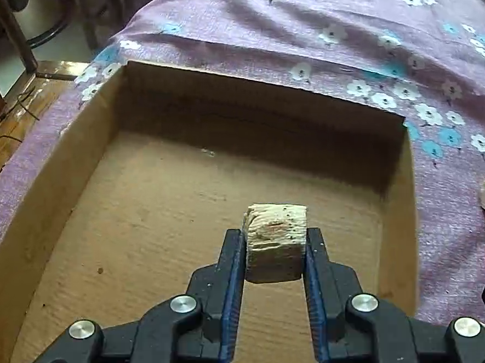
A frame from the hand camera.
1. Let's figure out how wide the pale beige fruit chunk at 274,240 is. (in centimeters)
2.0 cm
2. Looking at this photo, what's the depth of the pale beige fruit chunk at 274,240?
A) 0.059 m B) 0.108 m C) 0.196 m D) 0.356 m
B) 0.108 m
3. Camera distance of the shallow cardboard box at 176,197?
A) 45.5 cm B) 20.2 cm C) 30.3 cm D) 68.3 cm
B) 20.2 cm
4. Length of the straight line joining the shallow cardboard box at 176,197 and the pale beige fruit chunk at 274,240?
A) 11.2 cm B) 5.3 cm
A) 11.2 cm
